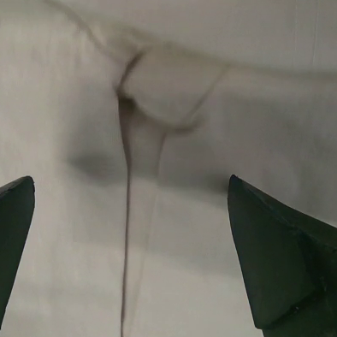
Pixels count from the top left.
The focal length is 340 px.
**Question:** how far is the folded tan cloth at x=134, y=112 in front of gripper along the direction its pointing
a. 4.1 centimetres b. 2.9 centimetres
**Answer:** b

